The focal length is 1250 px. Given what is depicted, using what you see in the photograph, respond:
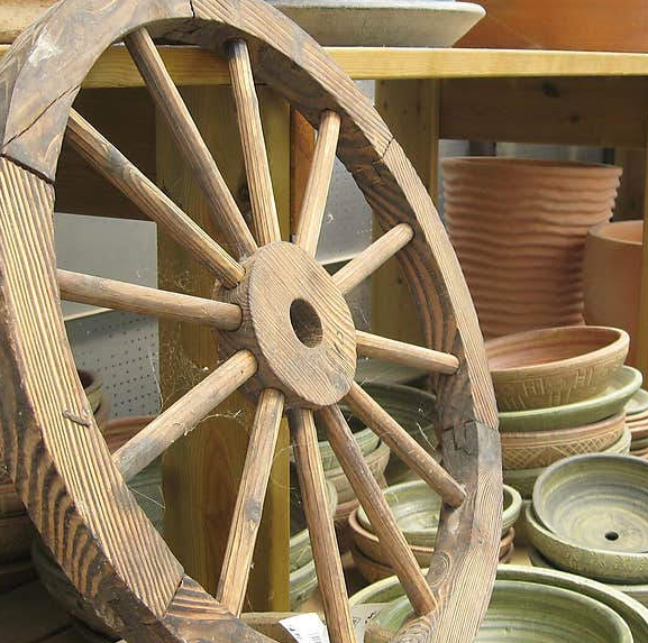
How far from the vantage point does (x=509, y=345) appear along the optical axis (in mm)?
2564

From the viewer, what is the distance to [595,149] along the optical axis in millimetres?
5249

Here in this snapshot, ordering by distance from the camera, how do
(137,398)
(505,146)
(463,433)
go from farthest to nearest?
(505,146)
(137,398)
(463,433)

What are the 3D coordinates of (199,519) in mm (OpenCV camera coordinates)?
(-147, 233, 1460)

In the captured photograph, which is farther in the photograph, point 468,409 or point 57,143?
point 468,409

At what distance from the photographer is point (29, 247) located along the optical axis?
1.00 meters

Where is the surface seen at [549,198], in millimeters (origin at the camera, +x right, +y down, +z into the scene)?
(529, -290, 2956)

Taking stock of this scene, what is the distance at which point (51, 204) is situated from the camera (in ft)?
3.42

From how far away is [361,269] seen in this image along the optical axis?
142 cm

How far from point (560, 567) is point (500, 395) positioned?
1.22ft

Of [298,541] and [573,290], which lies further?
[573,290]

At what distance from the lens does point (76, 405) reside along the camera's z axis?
996 millimetres

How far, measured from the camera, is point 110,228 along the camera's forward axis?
105 inches

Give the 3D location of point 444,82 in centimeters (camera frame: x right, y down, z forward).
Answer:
(29, -57, 301)

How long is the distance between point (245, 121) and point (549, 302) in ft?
6.06

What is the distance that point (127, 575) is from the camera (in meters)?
0.99

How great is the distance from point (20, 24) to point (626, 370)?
1546mm

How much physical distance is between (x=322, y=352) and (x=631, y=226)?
1995 mm

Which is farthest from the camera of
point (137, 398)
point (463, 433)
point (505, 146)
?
point (505, 146)

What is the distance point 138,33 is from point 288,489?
57 cm

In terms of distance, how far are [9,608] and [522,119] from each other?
5.48 ft

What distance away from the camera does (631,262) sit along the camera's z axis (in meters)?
2.74

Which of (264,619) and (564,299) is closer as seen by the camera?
(264,619)
